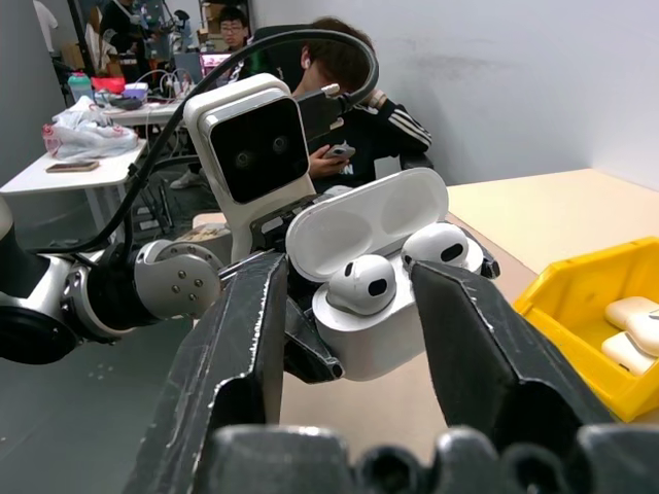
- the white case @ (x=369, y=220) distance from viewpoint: 12.4 centimetres
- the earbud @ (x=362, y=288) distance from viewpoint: 11.4 centimetres
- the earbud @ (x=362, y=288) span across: 1.8 centimetres
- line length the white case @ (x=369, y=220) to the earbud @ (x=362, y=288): 2.2 centimetres
